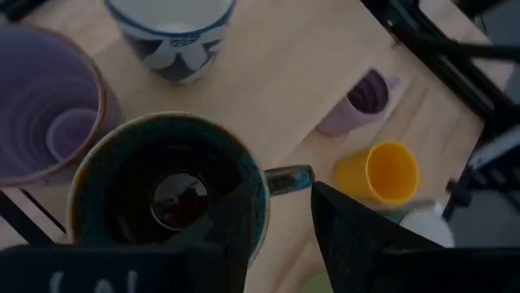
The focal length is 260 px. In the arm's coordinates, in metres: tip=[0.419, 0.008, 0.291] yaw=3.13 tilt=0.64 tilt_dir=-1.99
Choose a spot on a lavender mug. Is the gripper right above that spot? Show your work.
Lavender mug: pixel (45, 106)
Spot straight below the gripper: (266, 198)
Gap right in the picture ≈ -0.142 m
Gap up in the picture ≈ 0.067 m
Picture right, in the arm's axes = (cos(yaw), sin(yaw)) = (cos(3.13), sin(3.13)) = (-1.000, 0.012)
Picture up, in the arm's axes = (-sin(yaw), cos(yaw)) = (-0.012, -1.000)
Move = gap right * picture right + gap up * picture up = -0.142 * (-1.000, 0.012) + 0.067 * (-0.012, -1.000) = (0.141, -0.069) m
Goal = tip + move = (0.419, 0.008) + (0.141, -0.069) = (0.560, -0.061) m
Length of the move = sqrt(0.141^2 + (-0.069)^2) = 0.157 m
Lined up (within 0.02 m)? 0.157 >= 0.02, so no
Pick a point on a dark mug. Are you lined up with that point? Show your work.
Dark mug: pixel (166, 191)
Spot straight below the gripper: (266, 198)
Gap right in the picture ≈ -0.054 m
Gap up in the picture ≈ 0.009 m
Picture right, in the arm's axes = (cos(yaw), sin(yaw)) = (cos(3.13), sin(3.13)) = (-1.000, 0.012)
Picture up, in the arm's axes = (-sin(yaw), cos(yaw)) = (-0.012, -1.000)
Move = gap right * picture right + gap up * picture up = -0.054 * (-1.000, 0.012) + 0.009 * (-0.012, -1.000) = (0.054, -0.010) m
Goal = tip + move = (0.419, 0.008) + (0.054, -0.010) = (0.473, -0.002) m
Length of the move = sqrt(0.054^2 + (-0.010)^2) = 0.055 m
Lined up (within 0.02 m)? 0.055 >= 0.02, so no
